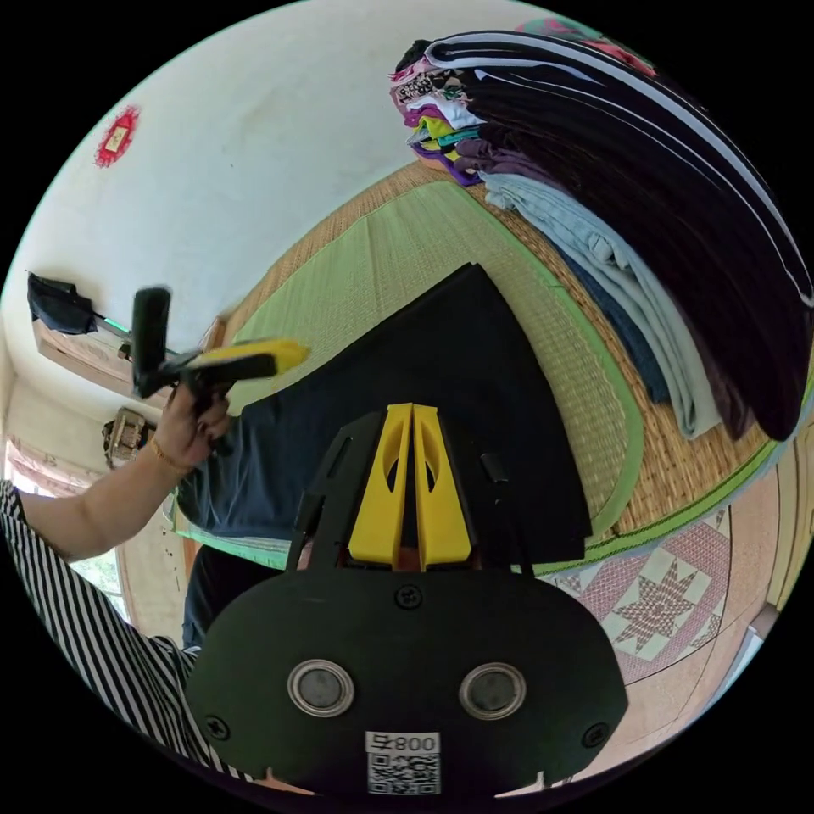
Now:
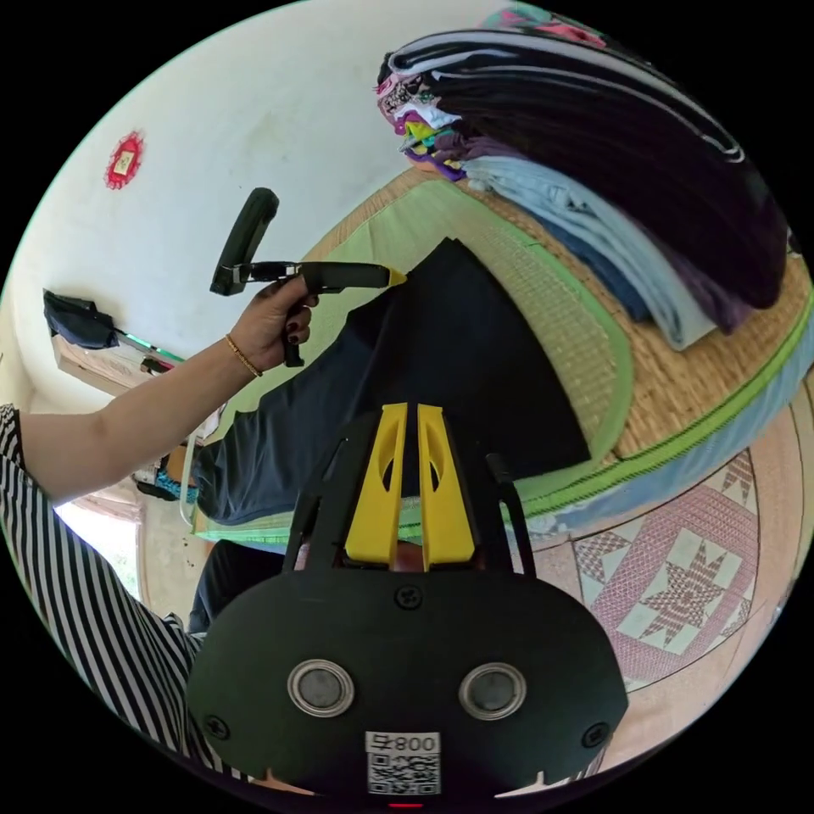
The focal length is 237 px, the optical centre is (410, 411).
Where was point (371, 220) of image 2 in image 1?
[370, 217]
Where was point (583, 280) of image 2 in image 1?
[606, 339]
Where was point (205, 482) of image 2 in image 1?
[185, 481]
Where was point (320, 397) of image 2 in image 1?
[311, 421]
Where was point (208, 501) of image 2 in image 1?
[188, 503]
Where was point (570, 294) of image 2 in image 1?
[593, 357]
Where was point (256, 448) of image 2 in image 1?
[240, 462]
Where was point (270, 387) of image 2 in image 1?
[253, 399]
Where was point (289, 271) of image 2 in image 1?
moved
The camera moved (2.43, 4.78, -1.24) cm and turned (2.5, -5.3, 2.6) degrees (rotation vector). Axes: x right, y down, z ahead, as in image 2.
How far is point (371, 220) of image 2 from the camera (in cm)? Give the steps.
In image 1: (370, 217)
Lens distortion: too large to triangulate
Depth ≈ 44.5 cm
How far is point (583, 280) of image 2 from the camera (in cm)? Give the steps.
In image 1: (606, 339)
Lens distortion: too large to triangulate
Depth ≈ 14.0 cm
